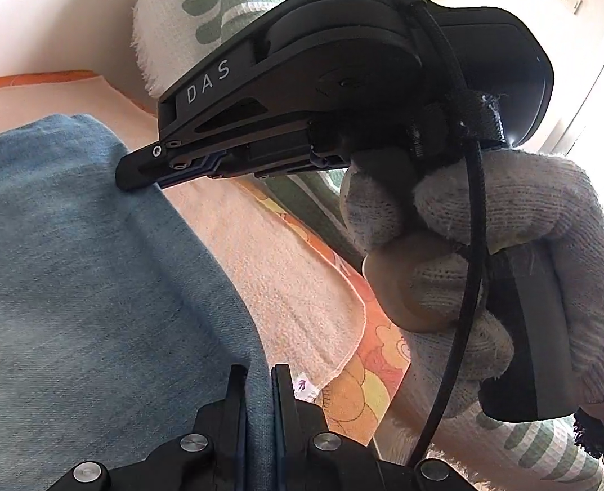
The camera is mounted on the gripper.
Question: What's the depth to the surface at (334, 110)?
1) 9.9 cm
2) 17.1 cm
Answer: 1

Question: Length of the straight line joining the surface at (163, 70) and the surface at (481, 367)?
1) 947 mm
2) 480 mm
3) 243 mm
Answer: 2

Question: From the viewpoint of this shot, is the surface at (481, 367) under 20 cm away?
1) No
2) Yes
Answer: 2

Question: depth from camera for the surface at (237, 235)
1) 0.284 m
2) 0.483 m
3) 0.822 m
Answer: 1

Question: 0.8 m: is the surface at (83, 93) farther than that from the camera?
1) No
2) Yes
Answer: 1

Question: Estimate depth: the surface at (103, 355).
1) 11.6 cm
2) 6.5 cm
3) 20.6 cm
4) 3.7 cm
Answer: 1

